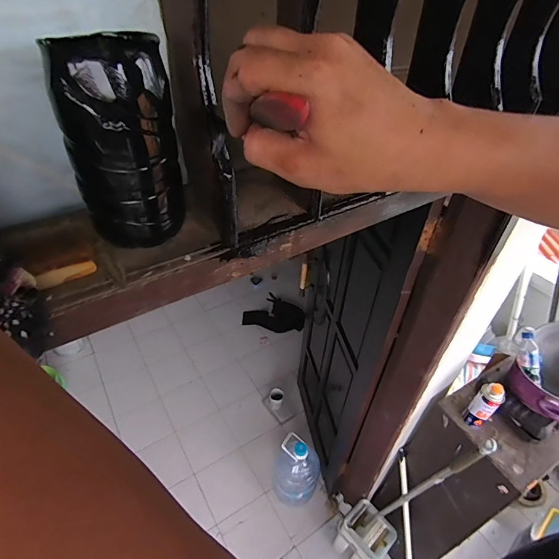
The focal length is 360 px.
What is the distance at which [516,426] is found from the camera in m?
1.198

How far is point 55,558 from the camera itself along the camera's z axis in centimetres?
10.2

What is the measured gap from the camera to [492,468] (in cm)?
116.8

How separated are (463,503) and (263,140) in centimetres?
156.1

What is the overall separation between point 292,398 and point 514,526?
1468 millimetres

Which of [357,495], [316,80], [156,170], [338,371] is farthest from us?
[338,371]

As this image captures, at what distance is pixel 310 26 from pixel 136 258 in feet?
0.823

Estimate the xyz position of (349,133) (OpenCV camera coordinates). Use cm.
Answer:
(3.5, -7.3, 18.2)

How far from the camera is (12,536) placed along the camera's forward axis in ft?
0.338

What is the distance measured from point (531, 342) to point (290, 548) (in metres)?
1.569

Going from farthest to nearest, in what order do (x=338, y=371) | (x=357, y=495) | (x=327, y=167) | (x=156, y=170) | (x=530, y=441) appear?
(x=338, y=371) > (x=357, y=495) > (x=530, y=441) > (x=156, y=170) > (x=327, y=167)

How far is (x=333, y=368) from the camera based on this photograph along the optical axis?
226.9 cm

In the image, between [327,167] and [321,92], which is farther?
[327,167]

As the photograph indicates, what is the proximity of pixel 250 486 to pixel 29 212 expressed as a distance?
6.992 ft

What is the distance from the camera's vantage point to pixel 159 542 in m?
0.120

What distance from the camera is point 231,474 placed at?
2103mm

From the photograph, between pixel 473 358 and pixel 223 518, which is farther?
pixel 473 358

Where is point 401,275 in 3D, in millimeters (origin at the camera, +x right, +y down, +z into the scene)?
(396, -13, 1180)

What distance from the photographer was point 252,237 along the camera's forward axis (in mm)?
370

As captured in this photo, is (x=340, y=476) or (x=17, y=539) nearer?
(x=17, y=539)

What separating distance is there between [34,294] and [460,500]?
1546 millimetres

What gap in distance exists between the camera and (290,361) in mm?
2618

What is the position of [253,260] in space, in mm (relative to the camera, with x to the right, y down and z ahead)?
(-27, -20, 373)
